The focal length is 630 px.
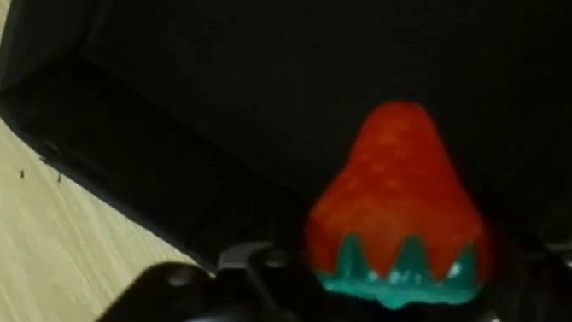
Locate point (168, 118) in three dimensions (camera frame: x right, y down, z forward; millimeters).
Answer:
(-47, -17, 248)

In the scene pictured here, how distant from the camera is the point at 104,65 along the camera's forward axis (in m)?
0.249

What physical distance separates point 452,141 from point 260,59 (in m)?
0.077

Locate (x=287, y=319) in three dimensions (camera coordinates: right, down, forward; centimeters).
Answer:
(0.0, 2.5, 9.9)

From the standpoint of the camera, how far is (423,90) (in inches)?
8.85

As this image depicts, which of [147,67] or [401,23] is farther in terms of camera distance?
[147,67]

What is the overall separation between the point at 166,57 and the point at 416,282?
0.147 meters

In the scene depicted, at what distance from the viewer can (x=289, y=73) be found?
0.235 metres

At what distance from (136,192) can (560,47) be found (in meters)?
0.146

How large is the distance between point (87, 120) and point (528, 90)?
0.499 feet

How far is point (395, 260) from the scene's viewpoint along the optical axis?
13.5cm

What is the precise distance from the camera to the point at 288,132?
0.244 meters

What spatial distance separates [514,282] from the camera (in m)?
0.140

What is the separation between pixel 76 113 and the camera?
21.6 centimetres

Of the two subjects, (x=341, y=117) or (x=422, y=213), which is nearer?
(x=422, y=213)

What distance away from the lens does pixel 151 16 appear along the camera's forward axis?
0.239 metres

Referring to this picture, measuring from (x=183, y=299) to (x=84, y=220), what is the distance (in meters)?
0.203

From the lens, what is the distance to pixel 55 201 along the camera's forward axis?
0.979 feet

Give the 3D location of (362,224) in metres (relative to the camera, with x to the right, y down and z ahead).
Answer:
(0.017, 0.014, 0.140)

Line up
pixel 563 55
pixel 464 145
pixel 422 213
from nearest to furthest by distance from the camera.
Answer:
pixel 422 213
pixel 563 55
pixel 464 145

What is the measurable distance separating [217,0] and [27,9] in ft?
0.223

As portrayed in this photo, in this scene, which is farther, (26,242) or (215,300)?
(26,242)

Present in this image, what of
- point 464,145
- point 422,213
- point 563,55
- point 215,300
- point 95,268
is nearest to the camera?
point 215,300
